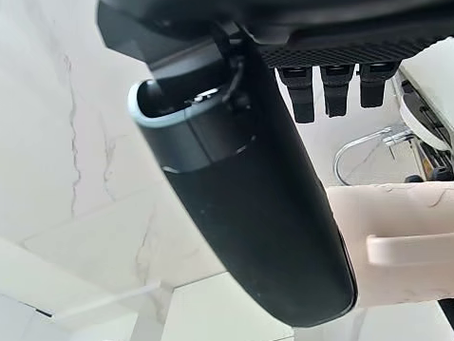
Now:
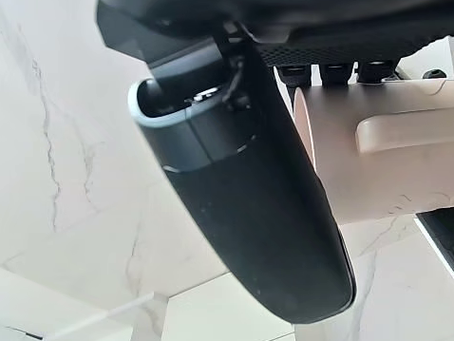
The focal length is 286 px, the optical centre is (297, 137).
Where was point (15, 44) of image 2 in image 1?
[49, 37]
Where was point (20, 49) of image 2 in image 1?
[53, 42]
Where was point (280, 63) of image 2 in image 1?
on the gripper
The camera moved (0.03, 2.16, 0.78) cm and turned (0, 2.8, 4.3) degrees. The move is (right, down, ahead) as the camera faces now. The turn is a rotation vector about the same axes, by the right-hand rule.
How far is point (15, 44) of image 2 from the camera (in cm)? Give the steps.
In image 1: (49, 37)
Lens distortion: small
Without the rotation = (49, 37) rotated by (0, -2.8, -4.3) degrees = (16, 53)
Disparity in y = 53 - 44 = 9 px, too small to triangulate
Depth ≈ 73.9 cm
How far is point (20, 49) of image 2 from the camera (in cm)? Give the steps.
In image 1: (53, 42)
Lens distortion: small
Without the rotation = (53, 42) rotated by (0, -2.8, -4.3) degrees = (21, 58)
Disparity in y = 58 - 49 = 9 px, too small to triangulate
Depth ≈ 74.8 cm
